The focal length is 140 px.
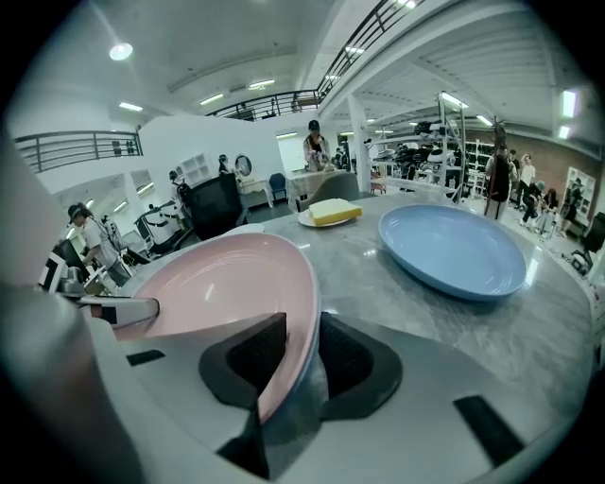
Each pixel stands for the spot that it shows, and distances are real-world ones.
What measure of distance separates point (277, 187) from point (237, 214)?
2.869 m

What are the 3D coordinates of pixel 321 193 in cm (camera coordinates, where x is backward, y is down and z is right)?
(-85.3, -31.5, 11.1)

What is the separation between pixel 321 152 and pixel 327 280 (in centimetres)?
223.5

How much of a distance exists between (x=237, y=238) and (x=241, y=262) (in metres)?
0.032

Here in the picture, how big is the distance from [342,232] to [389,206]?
0.190 m

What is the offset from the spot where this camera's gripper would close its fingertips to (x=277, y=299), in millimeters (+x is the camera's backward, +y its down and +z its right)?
(-29, 1, -19)

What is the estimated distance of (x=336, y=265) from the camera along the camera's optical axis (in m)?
0.206

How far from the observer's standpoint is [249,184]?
3350 mm

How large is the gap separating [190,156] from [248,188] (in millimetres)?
1804

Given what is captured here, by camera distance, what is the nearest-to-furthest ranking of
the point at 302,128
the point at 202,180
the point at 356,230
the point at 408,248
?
the point at 408,248, the point at 356,230, the point at 202,180, the point at 302,128

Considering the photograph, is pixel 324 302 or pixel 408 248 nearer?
pixel 324 302

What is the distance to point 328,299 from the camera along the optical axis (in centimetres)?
15.9

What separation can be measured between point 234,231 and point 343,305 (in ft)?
1.209

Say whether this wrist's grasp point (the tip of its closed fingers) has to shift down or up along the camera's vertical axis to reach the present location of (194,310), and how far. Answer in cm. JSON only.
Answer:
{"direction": "down", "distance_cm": 2.6}

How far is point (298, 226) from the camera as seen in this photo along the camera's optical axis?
35.5 centimetres

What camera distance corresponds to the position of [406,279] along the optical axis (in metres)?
0.153

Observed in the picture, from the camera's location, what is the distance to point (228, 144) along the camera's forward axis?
9.661 feet

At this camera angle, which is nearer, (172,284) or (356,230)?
(172,284)

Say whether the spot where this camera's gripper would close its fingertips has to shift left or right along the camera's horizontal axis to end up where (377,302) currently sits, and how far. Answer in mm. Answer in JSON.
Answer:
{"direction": "right", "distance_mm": 87}

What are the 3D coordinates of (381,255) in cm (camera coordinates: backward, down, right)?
(-20.1, 1.7, 11.7)

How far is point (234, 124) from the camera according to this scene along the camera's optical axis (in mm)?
2777

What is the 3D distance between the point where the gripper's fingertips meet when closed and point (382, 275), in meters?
0.125

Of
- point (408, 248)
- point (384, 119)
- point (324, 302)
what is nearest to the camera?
point (324, 302)

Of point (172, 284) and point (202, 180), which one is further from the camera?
point (202, 180)

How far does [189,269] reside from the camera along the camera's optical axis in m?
0.164

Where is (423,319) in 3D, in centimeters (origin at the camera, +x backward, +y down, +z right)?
(-10.7, 7.3, 11.7)

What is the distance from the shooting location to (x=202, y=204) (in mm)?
1047
